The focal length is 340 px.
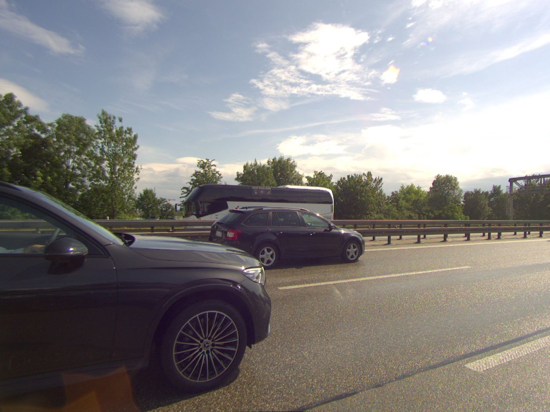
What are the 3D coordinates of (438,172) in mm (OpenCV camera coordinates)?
(30227, -5932, 62341)

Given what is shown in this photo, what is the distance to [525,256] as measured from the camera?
10701 mm

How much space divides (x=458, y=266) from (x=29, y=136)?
3445 cm

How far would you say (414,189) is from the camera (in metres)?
69.3

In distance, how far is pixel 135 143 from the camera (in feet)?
117

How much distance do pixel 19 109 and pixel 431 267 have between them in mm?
37112

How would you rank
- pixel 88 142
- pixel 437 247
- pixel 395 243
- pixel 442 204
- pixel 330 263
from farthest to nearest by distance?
pixel 442 204 → pixel 88 142 → pixel 395 243 → pixel 437 247 → pixel 330 263

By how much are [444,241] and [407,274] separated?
8.44 metres

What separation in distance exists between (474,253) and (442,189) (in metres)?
54.1

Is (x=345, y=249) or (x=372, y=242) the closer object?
(x=345, y=249)

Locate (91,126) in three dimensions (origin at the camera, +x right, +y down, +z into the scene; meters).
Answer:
(-18.72, -7.81, 34.86)

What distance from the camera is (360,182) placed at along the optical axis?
1820 inches

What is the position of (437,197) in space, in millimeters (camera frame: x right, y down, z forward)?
(28678, -1433, 59311)

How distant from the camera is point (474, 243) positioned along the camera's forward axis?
14.4 metres

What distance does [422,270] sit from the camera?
7.87 metres

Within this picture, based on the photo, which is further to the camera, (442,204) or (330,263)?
(442,204)

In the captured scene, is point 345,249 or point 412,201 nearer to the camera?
point 345,249

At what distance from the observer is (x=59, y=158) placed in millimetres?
30296

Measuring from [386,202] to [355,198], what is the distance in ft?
29.7

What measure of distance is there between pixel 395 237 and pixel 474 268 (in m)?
8.87

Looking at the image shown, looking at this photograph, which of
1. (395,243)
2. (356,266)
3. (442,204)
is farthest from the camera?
(442,204)

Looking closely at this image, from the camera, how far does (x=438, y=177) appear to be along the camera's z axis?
60598mm

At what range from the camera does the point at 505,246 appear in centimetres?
1354
